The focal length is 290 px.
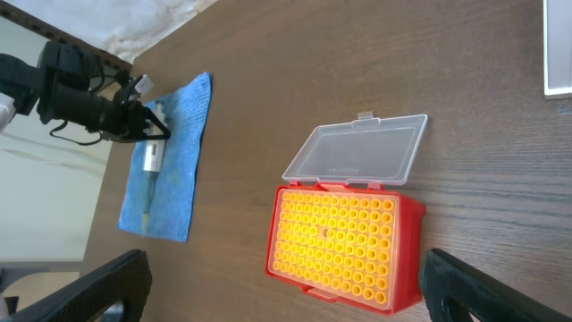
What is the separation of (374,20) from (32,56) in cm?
157.8

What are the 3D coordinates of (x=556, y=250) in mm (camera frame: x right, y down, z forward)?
(179, 57, 191)

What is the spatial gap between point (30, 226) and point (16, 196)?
0.146 metres

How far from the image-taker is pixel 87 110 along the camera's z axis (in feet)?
1.579

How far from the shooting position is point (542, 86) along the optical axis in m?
0.217

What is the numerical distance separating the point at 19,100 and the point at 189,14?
410mm

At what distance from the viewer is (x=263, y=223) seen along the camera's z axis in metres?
0.377

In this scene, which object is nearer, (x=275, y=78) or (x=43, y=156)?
(x=275, y=78)

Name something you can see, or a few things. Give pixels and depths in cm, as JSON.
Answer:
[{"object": "red tip box", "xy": [344, 237], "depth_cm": 23.0}]

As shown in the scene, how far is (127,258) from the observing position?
0.089m

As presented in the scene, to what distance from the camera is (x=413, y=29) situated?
298 mm

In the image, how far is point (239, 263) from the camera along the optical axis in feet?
1.276

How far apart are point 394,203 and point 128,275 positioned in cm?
17.5

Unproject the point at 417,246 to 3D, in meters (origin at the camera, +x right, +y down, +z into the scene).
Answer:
(0.111, 0.069, 0.241)

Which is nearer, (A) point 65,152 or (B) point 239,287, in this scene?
(B) point 239,287

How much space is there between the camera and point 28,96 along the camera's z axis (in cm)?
42.9

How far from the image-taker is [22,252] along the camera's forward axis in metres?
1.255

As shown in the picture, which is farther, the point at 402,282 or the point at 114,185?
the point at 114,185
